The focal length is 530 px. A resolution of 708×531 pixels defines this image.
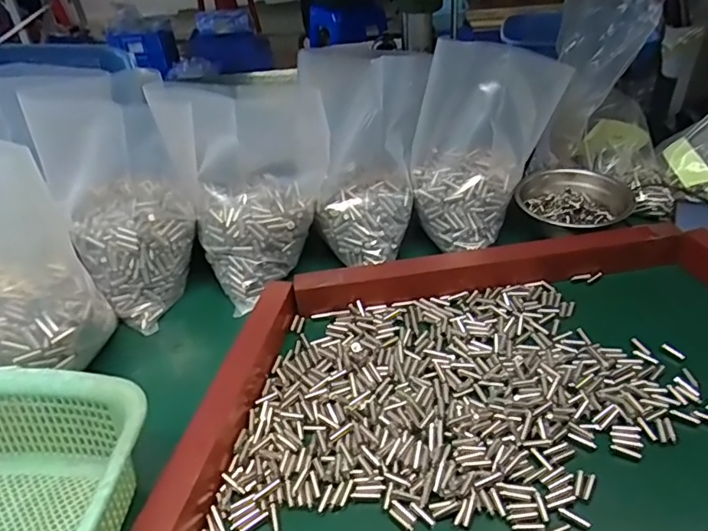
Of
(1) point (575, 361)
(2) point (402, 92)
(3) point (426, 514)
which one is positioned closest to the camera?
(3) point (426, 514)

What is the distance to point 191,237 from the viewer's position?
22.25 inches

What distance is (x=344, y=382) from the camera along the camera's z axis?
0.45 m

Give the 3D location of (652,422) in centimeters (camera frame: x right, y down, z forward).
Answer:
(22.4, 11.8, 38.6)

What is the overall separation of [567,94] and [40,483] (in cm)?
60.8

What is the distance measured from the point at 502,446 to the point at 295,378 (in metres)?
0.18

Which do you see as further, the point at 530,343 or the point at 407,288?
the point at 407,288

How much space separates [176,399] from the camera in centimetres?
59.8

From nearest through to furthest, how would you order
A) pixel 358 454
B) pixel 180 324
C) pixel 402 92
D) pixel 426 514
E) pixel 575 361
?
pixel 426 514, pixel 358 454, pixel 575 361, pixel 402 92, pixel 180 324

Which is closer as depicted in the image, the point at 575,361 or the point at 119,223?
the point at 575,361

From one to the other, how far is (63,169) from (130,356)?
198 millimetres

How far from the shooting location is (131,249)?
0.53 meters

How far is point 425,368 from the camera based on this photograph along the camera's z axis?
459 millimetres

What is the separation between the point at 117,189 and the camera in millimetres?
558

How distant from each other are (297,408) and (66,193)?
299 mm

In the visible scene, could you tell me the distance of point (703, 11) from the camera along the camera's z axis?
706 mm

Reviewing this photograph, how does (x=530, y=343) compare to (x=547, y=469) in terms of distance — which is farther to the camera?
(x=530, y=343)

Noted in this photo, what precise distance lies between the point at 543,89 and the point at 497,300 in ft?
0.79

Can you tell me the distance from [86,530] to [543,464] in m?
0.29

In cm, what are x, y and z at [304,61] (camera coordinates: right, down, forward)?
(-4.7, -19.3, 51.2)

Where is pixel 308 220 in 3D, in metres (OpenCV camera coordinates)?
(-0.047, -0.047, 0.564)

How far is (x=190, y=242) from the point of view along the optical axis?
22.17 inches

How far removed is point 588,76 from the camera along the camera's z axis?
1.834ft
